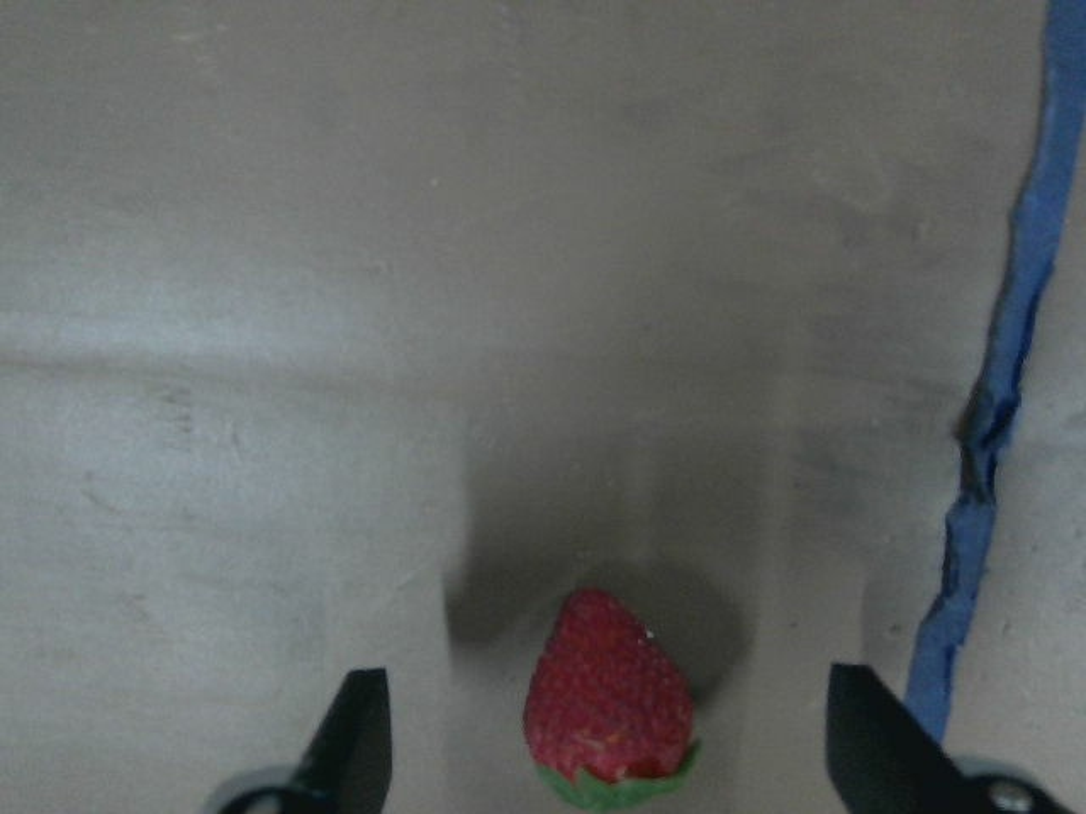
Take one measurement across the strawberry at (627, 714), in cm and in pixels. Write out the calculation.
True size ≈ 3.0 cm
Edge pixels: (534, 673), (689, 742)
Apparent size = √((689 − 534)² + (742 − 673)²) = 170 px
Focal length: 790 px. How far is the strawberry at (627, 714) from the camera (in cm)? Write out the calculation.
Distance = focal length × true size ÷ apparent size = 790 × 3.0 ÷ 170 = 13.9 cm
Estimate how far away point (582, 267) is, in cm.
14.3
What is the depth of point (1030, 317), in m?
0.143
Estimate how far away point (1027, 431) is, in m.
0.148
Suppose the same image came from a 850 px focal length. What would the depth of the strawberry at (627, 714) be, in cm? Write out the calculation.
Distance = focal length × true size ÷ apparent size = 850 × 3.0 ÷ 170 = 15.0 cm
